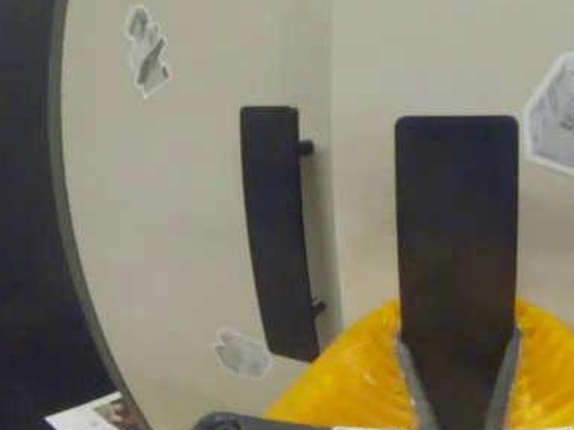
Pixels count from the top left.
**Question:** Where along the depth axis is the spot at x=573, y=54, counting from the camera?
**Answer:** Close to 6.4 inches.

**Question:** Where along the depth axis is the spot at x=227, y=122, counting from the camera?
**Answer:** Close to 10.2 inches.

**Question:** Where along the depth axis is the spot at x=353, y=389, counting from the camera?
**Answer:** Close to 4.1 inches.

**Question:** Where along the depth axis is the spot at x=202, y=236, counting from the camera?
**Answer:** Close to 11.5 inches.

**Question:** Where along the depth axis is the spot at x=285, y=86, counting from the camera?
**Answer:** Close to 9.3 inches.

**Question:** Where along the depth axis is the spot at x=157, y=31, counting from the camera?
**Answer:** Close to 10.7 inches.

